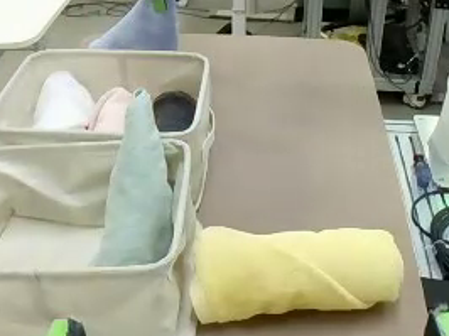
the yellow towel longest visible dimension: 22.1 cm
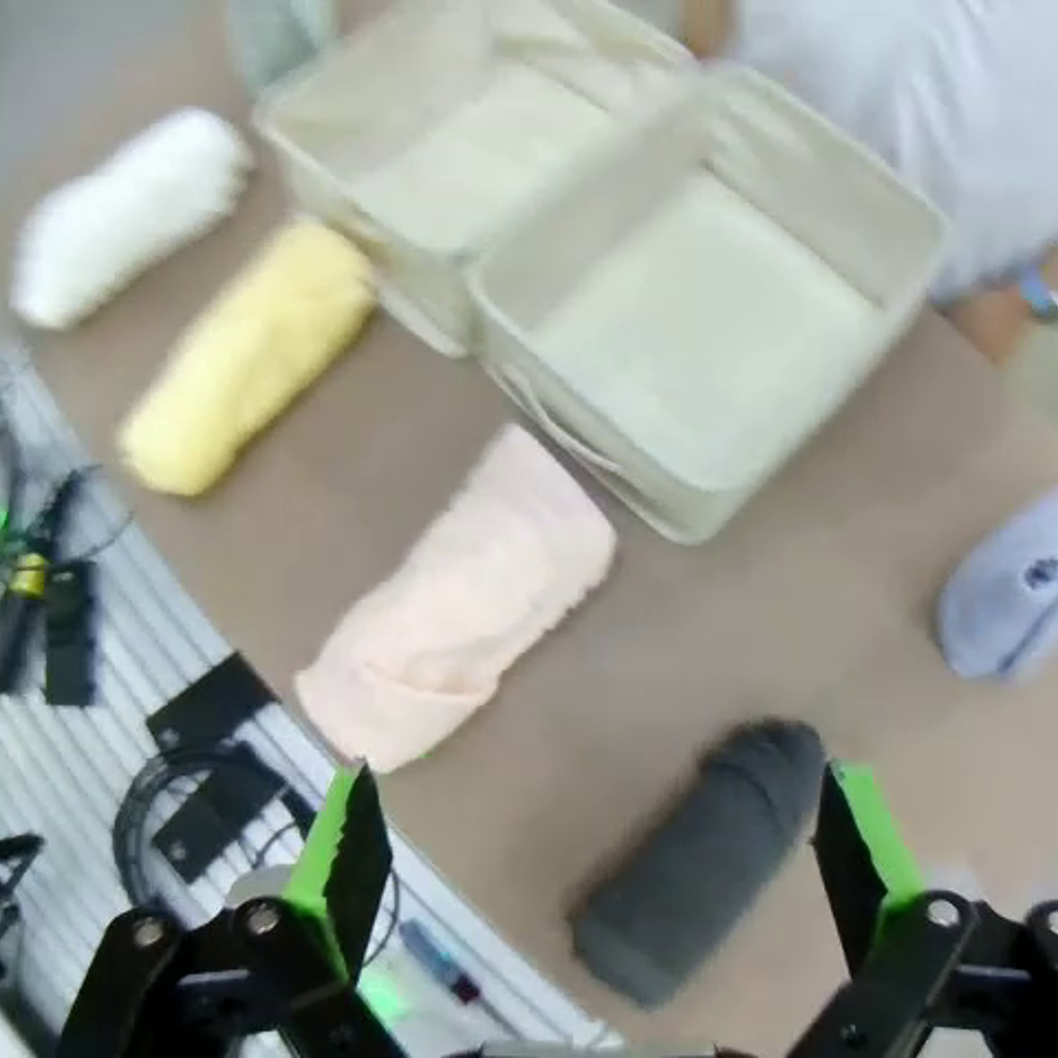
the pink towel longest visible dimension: 23.3 cm
